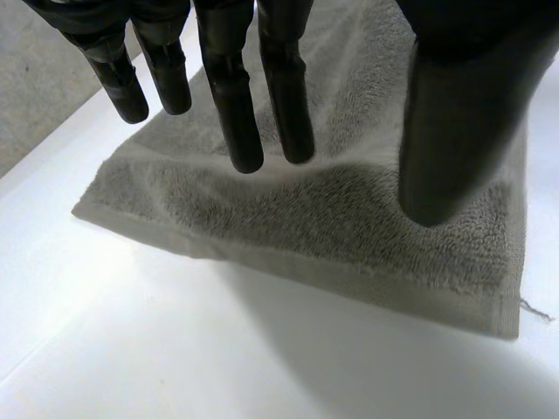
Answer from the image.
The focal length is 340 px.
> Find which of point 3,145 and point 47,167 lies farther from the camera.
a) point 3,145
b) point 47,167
a
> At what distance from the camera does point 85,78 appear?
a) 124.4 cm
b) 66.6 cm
b
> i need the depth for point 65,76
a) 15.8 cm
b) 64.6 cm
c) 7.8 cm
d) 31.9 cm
b
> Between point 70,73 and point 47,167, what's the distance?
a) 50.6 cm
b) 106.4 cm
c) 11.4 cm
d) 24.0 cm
d
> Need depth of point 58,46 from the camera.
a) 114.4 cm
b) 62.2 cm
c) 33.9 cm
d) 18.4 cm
b
